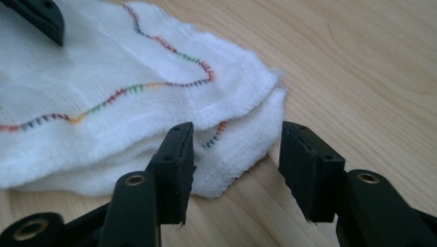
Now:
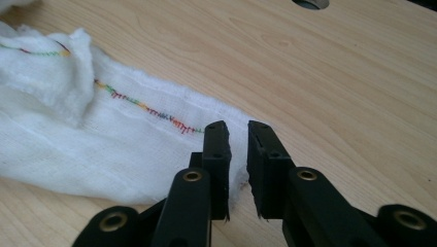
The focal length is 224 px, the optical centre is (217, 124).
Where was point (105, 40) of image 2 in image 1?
[289, 55]
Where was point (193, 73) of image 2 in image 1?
[428, 132]
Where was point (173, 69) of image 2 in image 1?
[394, 119]
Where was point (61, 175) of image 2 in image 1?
out of view
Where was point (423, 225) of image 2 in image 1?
on the gripper
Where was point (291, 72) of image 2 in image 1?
out of view
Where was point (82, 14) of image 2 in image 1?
[256, 13]
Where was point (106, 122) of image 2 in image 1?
hidden
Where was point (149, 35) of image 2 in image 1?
[349, 55]
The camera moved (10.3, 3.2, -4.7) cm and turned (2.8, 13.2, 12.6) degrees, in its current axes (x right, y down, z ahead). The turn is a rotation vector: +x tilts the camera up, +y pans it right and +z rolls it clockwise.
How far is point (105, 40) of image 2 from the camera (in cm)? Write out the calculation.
In image 1: (289, 55)
Lens distortion: small
Corrected for the turn = (289, 55) rotated by (-2.8, -13.2, -12.6) degrees = (220, 61)
Parallax in x = 220 - 105 = 115 px
Pixels from centre = 220 - 217 = 3 px
Depth = (focal length * move right - pixels from centre * move ahead) / parallax = (224 * 10.3 - 3 * (-4.7)) / 115 = (2307.2 - (-14.1)) / 115 = 2321.3 / 115 = 20.2 cm
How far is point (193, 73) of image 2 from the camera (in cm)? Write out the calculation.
In image 1: (428, 132)
Lens distortion: small
Corrected for the turn = (428, 132) rotated by (-2.8, -13.2, -12.6) degrees = (345, 107)
Parallax in x = 345 - 193 = 152 px
Pixels from centre = 345 - 217 = 128 px
Depth = (focal length * move right - pixels from centre * move ahead) / parallax = (224 * 10.3 - 128 * (-4.7)) / 152 = (2307.2 - (-601.6)) / 152 = 2908.8 / 152 = 19.1 cm
